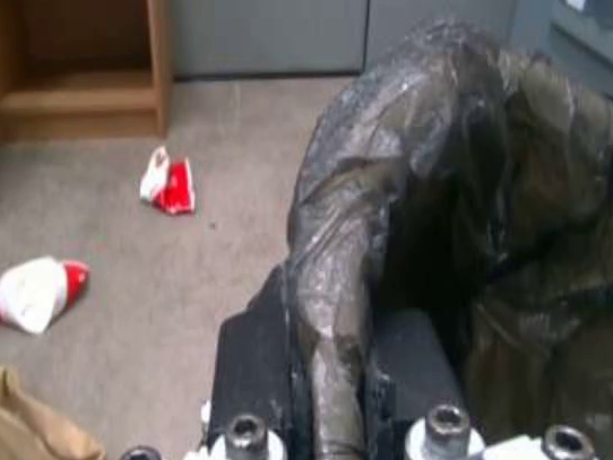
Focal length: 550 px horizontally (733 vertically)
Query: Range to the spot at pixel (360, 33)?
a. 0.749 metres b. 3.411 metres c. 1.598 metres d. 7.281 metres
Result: c
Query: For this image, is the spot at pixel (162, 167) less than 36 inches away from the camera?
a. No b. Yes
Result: a
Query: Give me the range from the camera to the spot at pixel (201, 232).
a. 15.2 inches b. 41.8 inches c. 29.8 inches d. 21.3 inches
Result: b
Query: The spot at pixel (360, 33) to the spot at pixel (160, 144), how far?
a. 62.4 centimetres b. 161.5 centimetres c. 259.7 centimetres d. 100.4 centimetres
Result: a
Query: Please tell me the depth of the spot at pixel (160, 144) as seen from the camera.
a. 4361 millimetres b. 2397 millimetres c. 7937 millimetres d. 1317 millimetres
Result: d
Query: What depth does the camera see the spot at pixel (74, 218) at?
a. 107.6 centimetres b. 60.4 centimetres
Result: a
